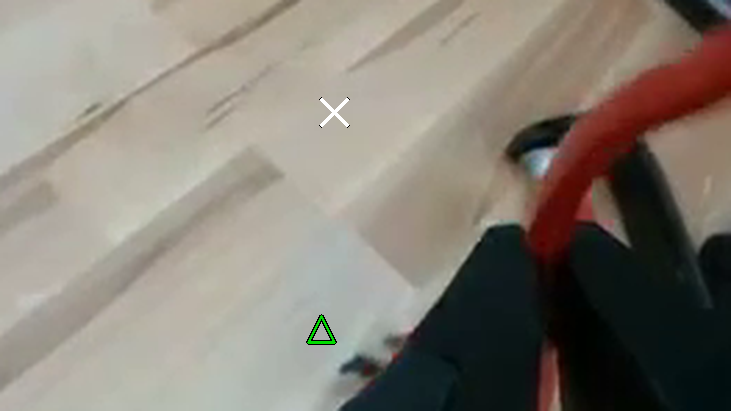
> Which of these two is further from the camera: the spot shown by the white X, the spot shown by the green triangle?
the spot shown by the white X
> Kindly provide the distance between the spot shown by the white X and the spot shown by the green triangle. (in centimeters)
9.7cm
